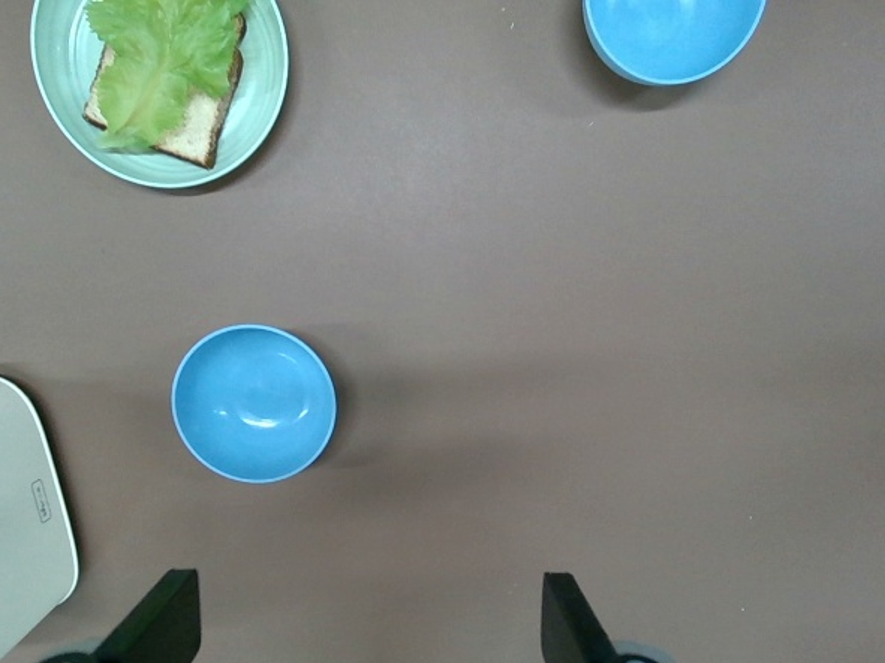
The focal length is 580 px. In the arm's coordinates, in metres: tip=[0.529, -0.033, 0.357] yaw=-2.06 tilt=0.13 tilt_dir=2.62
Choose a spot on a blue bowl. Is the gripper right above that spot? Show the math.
Blue bowl: pixel (253, 395)
Going straight down, the gripper lands at: (400, 347)
Error right in the image ≈ -0.128 m
Error up in the image ≈ -0.038 m
Image right, in the arm's axes = (cos(yaw), sin(yaw)) = (cos(-2.06), sin(-2.06)) = (-0.470, -0.883)
Image up, in the arm's axes = (-sin(yaw), cos(yaw)) = (0.883, -0.470)
Move = error right * image right + error up * image up = -0.128 * (-0.470, -0.883) + (-0.038) * (0.883, -0.470) = (0.027, 0.131) m
New position = tip + move = (0.529, -0.033) + (0.027, 0.131) = (0.556, 0.098) m
Distance to move = sqrt(0.027^2 + 0.131^2) = 0.134 m
Lined up (within 0.02 m)? 0.134 >= 0.02, so no
